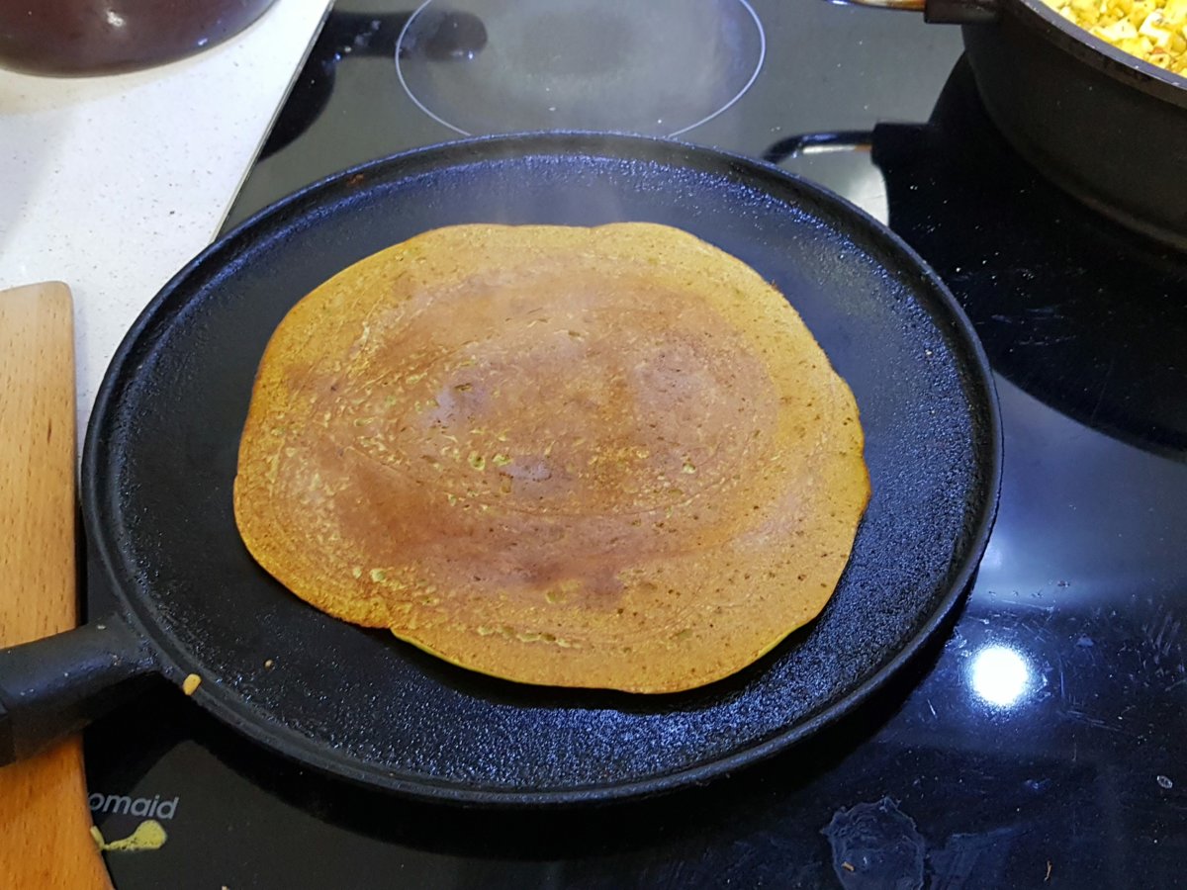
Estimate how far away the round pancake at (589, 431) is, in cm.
32.4
